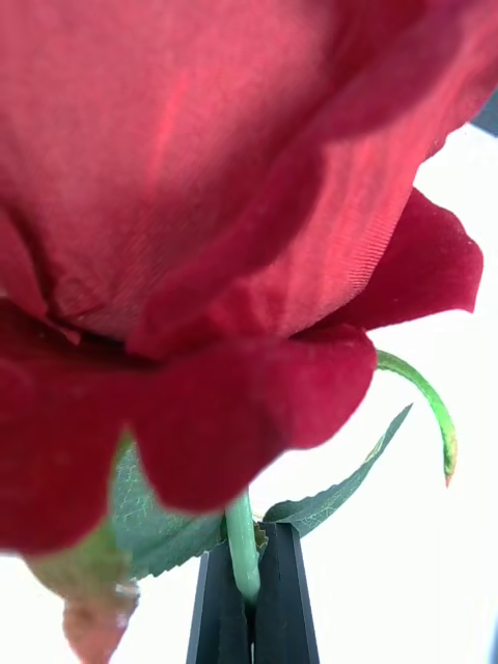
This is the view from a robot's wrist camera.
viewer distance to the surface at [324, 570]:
381 millimetres
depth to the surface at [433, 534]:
444 millimetres
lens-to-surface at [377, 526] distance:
403 millimetres
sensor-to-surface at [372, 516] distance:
399 millimetres
